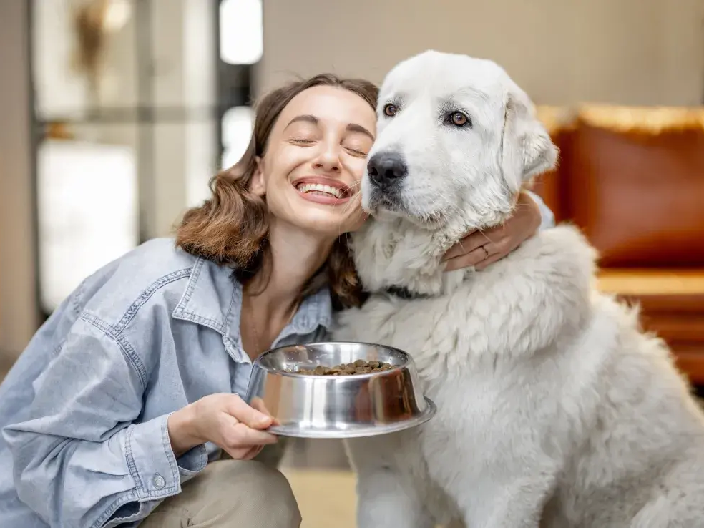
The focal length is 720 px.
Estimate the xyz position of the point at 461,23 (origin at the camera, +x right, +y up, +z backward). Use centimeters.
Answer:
(76, 166, -501)

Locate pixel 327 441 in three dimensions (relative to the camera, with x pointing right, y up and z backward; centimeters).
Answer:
(-12, -82, -335)

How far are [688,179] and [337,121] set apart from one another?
2668 mm

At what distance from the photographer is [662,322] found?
2.99 meters

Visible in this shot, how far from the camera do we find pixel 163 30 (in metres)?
5.82

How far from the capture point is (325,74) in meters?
1.74

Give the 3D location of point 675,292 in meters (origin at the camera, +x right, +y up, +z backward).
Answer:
(1.31, -0.12, -2.97)

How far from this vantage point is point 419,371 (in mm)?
1492

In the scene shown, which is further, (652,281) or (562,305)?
(652,281)

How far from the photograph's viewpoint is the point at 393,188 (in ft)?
4.66

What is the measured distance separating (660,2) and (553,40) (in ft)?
2.25

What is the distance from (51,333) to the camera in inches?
63.4

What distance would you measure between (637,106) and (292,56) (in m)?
2.39

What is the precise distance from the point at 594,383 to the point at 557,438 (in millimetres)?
145

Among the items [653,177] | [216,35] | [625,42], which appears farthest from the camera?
[216,35]

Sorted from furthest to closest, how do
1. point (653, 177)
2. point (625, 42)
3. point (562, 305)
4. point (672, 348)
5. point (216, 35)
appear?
1. point (216, 35)
2. point (625, 42)
3. point (653, 177)
4. point (672, 348)
5. point (562, 305)

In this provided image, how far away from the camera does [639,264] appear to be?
3.64m

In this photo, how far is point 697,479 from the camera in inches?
60.8

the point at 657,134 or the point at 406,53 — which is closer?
the point at 657,134

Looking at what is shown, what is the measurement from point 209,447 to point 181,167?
4551mm

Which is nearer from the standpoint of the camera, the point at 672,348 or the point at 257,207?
the point at 257,207

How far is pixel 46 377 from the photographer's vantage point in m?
1.44

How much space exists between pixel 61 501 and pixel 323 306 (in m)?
0.70
